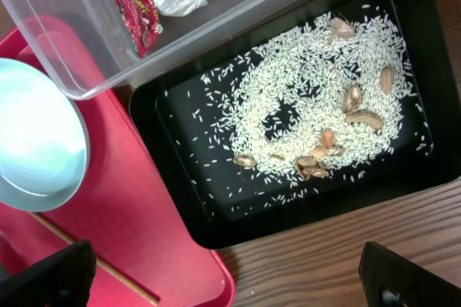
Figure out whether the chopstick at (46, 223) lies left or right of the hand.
Left, I think.

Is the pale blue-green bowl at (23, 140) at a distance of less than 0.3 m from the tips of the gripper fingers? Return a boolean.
False

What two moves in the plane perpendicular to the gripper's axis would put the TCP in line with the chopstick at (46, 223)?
To line the gripper up with the chopstick at (46, 223) in its own frame, it should move 0.247 m left and 0.171 m down.

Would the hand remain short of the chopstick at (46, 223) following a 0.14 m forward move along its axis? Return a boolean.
True

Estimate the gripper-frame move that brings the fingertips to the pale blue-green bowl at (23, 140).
Shift 0.256 m left, 0.057 m down and 0.245 m forward.

